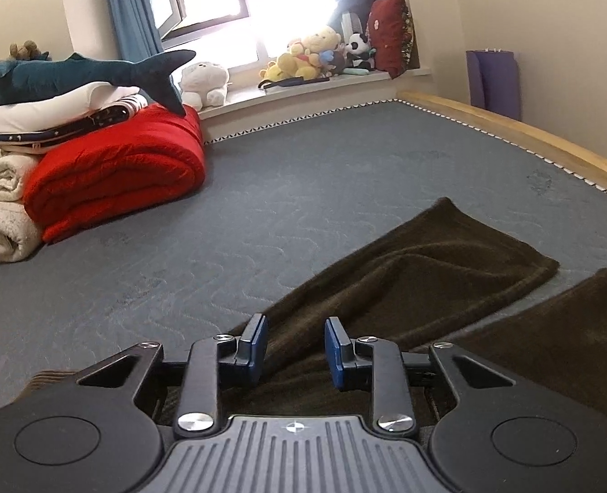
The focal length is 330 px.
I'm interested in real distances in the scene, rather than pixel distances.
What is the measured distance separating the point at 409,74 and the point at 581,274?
1202mm

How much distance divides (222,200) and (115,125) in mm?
417

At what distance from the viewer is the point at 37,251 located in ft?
2.710

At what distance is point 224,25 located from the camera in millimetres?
1703

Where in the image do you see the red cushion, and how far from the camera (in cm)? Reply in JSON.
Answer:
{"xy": [389, 33], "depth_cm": 118.9}

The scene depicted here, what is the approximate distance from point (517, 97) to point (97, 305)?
1412mm

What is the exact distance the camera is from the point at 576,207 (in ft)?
1.541

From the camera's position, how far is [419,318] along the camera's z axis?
371mm

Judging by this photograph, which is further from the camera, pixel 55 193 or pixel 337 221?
pixel 55 193

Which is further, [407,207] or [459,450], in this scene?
[407,207]

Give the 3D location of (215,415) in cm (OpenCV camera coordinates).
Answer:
(-1.7, 3.3, 6.0)

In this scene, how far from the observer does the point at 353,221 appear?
1.961 ft

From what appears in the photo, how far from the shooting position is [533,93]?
933 mm

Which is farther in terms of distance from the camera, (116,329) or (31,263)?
(31,263)

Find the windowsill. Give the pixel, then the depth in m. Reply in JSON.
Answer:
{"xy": [300, 87], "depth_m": 1.274}

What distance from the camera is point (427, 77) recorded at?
128.0 centimetres

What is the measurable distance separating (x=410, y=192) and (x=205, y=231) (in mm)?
420

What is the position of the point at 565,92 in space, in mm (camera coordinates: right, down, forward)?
(866, -502, 787)

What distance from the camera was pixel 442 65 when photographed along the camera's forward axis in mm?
1250
